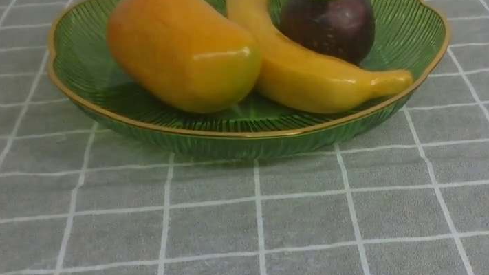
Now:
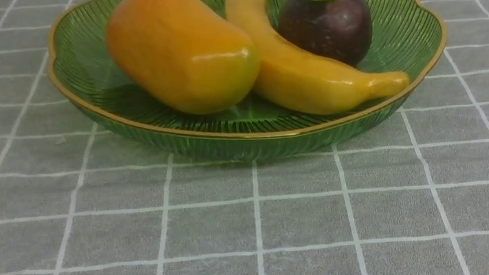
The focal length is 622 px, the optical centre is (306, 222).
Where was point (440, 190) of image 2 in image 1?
[444, 190]
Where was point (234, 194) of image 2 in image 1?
[235, 193]
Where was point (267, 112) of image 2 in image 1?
[269, 111]
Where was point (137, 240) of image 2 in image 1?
[138, 240]
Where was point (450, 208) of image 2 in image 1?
[454, 208]
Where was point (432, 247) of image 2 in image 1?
[436, 247]
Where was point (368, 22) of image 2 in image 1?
[370, 20]
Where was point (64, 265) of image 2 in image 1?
[65, 264]
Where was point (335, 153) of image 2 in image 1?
[338, 152]
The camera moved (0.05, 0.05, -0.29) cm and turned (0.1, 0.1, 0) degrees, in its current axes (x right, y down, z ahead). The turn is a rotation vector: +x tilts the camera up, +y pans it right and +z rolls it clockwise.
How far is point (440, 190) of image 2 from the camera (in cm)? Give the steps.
Match in image 1: (444, 190)
Lens distortion: small
Without the rotation = (444, 190) rotated by (-0.1, -0.1, 0) degrees = (443, 191)
Parallax in x = 443 - 440 = 3 px, too small to triangulate
Depth by eye ≈ 34.2 cm
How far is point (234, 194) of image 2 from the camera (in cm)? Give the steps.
Match in image 1: (235, 193)
Lens distortion: small
Without the rotation = (235, 193) rotated by (-0.1, -0.1, 0) degrees = (234, 194)
Parallax in x = 234 - 234 = 0 px, too small to triangulate
Depth by eye ≈ 34.4 cm
